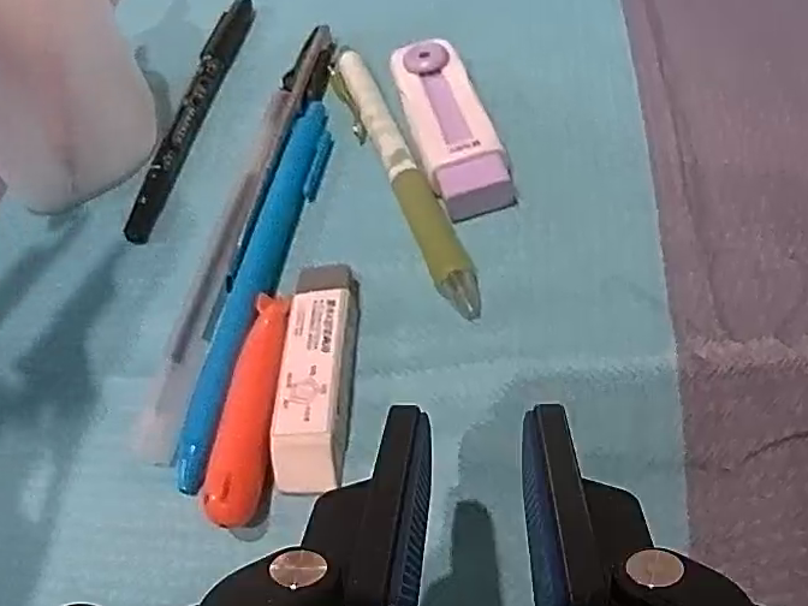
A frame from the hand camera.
As the camera sees it, on which side, right or left, is the green-white pen @ x=408, y=184 free to be touched without a sideways swipe also catching the black pen @ x=191, y=122?
Answer: Right
If the photo were cut along a vertical line running between the green-white pen @ x=408, y=184 and the black pen @ x=191, y=122, which piece would hold the green-white pen @ x=408, y=184, the right or left one?
Answer: Right
To wedge a folded napkin into the gap between the white eraser @ x=316, y=375 and the translucent cup @ x=42, y=63, which side of the translucent cup @ x=42, y=63 should it go against, from the camera's view: right or left?
Answer: Right
After applying np.flipud to the image, which would appear higher, the white eraser @ x=316, y=375 or the green-white pen @ x=408, y=184?
Answer: The white eraser
Suppose a laser rangefinder on the camera measures both. Which reflection returns sooner, the black pen @ x=191, y=122 or the white eraser @ x=316, y=375?
Answer: The white eraser
